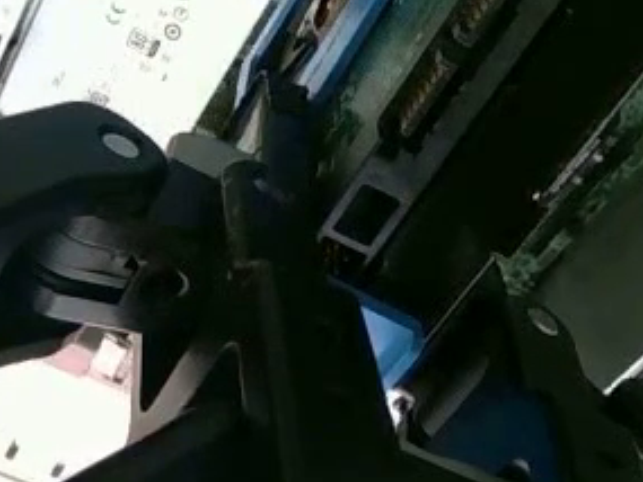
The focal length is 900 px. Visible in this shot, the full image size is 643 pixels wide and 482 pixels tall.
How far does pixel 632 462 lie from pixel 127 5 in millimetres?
293

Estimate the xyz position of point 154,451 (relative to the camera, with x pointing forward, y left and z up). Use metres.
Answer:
(0.076, 0.014, -0.018)

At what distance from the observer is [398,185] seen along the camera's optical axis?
0.12 metres

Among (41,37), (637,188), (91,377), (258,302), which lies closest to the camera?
(258,302)

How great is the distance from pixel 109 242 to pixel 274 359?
33 millimetres

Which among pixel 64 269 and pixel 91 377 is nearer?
pixel 64 269

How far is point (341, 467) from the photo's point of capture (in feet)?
0.25

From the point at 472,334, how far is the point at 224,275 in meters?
0.04

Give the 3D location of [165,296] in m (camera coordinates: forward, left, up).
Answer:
(0.112, 0.019, -0.007)

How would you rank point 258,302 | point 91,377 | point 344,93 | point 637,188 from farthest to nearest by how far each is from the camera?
point 91,377, point 637,188, point 344,93, point 258,302

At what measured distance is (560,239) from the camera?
1.851 feet

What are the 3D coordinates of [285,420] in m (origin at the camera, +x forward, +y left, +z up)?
(0.077, 0.003, -0.015)

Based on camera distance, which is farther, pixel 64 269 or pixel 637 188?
pixel 637 188

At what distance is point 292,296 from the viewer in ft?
0.31

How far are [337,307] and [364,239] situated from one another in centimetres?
3.0

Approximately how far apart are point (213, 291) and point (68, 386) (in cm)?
60.3

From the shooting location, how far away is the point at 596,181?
0.54 m

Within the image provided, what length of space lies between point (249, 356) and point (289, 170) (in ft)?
0.14

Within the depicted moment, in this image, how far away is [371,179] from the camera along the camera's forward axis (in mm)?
121

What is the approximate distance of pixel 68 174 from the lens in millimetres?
98

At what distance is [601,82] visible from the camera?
0.367ft

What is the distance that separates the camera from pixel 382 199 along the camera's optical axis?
123 millimetres

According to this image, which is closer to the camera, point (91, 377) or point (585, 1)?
point (585, 1)
